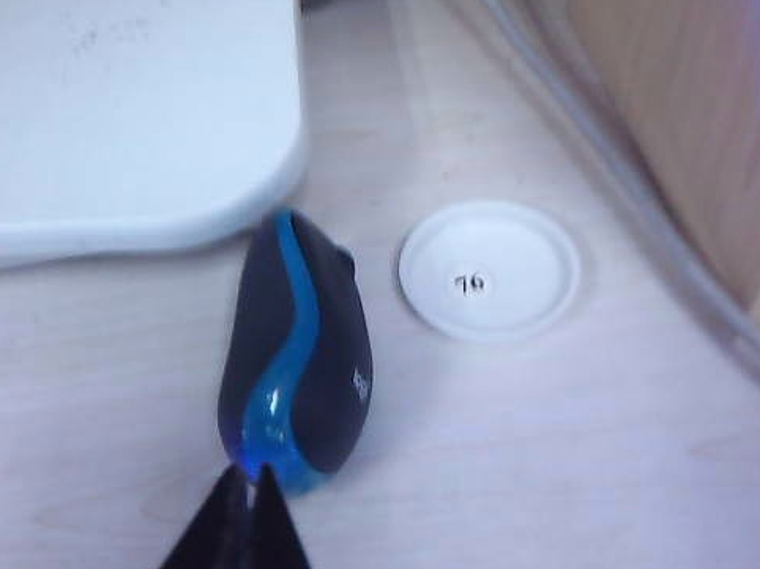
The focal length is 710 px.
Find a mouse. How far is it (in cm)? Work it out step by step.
Location: (297, 379)
Edges: (230, 341), (371, 367)
Apparent size = √((371 - 230)² + (367 - 341)²) = 143 px
Physical size ≈ 4.5 cm
Distance = focal length × physical size / apparent size = 710 × 4.5 / 143 = 22.3 cm
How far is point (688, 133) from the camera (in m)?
0.256
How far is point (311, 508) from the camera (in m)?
0.231
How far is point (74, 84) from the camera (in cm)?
31.4
